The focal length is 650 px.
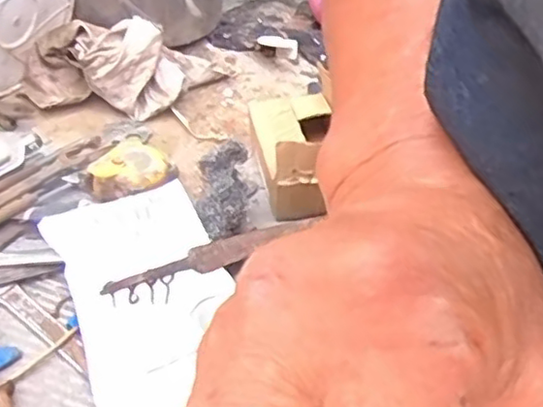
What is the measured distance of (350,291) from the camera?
0.113 metres

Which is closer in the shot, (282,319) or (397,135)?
(282,319)

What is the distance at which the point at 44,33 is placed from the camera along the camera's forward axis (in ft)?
2.210

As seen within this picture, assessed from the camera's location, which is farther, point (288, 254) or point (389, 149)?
point (389, 149)

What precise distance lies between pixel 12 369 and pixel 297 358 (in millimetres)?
383

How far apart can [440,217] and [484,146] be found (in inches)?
1.20

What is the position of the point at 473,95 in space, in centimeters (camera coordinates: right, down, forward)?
(5.0, -2.7, 16.2)

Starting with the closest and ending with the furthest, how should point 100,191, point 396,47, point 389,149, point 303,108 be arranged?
point 389,149 < point 396,47 < point 100,191 < point 303,108

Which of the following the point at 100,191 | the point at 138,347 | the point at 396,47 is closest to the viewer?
the point at 396,47

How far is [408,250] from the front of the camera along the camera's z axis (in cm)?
11.5

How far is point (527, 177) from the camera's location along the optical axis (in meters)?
0.145

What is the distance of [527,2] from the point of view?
0.402 feet

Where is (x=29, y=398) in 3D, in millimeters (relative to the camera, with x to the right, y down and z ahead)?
(-161, 130, 433)

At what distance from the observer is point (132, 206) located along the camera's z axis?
1.689 feet

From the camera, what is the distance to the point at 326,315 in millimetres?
115

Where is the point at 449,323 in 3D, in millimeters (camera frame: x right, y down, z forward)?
(30, 20, 111)

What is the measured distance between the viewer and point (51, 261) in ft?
1.661

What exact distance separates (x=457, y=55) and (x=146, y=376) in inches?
13.32

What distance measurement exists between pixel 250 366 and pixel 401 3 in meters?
0.147

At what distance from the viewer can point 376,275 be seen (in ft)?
0.368

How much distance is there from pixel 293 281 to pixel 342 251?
0.012m

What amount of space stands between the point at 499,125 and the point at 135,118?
1.833ft

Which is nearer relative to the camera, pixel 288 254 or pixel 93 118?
pixel 288 254
